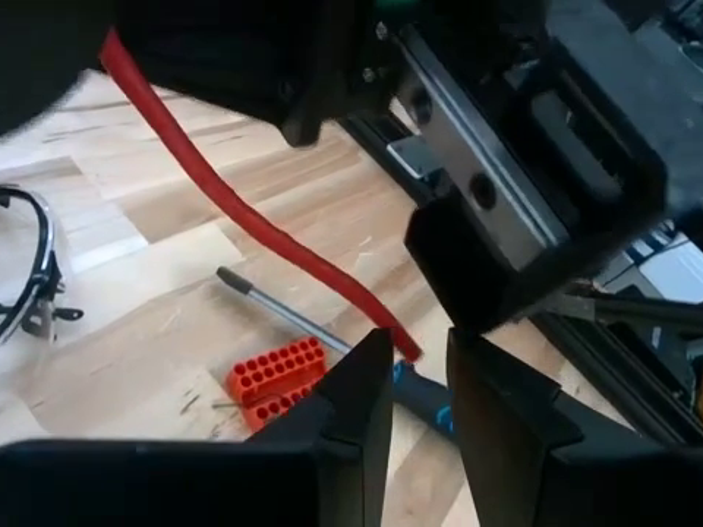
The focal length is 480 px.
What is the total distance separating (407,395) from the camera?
324 millimetres

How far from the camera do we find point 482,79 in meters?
0.085

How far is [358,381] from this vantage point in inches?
2.97

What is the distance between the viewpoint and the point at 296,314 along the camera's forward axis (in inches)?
12.99

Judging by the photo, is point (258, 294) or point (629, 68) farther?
point (258, 294)

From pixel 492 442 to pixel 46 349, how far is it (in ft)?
0.845

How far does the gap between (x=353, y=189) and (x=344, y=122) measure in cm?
10.3

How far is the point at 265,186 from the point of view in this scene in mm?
413

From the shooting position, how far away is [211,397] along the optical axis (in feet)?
0.915

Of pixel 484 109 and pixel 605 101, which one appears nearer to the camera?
pixel 605 101

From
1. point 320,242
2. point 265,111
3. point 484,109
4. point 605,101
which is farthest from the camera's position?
point 320,242

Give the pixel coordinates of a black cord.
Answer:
(8, 278)

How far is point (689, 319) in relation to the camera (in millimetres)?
403

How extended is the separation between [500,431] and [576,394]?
443 millimetres

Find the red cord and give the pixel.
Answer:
[227, 205]

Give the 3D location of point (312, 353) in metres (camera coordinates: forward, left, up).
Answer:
(0.316, 0.026, -0.060)

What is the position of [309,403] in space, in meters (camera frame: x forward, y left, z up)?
(0.068, 0.006, -0.020)

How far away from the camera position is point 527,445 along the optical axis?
2.35 inches

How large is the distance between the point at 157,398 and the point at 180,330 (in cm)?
4.6
